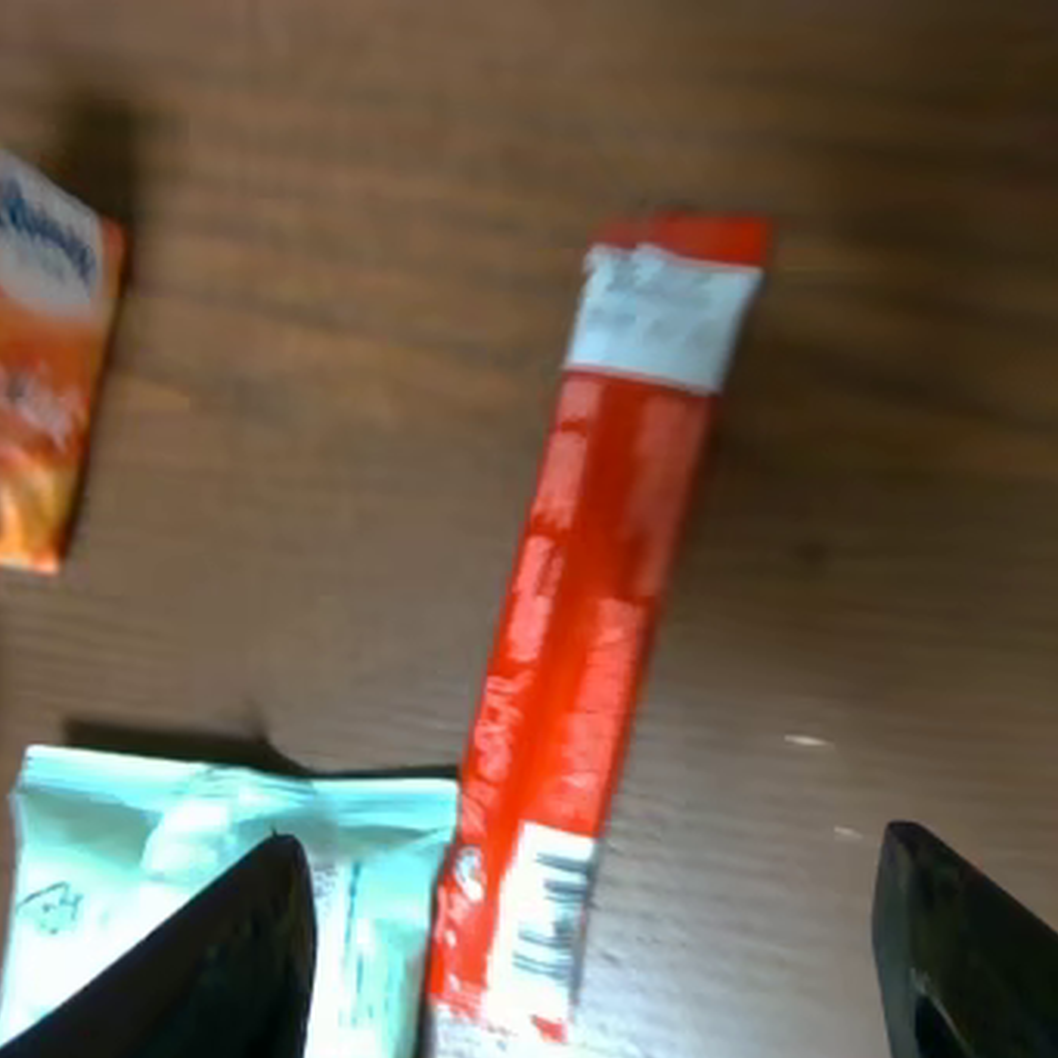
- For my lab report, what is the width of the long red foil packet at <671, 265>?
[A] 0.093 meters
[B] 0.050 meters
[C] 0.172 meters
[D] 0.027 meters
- [D] 0.027 meters
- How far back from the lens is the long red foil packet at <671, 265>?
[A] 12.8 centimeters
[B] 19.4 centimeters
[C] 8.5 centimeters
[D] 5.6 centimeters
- [B] 19.4 centimeters
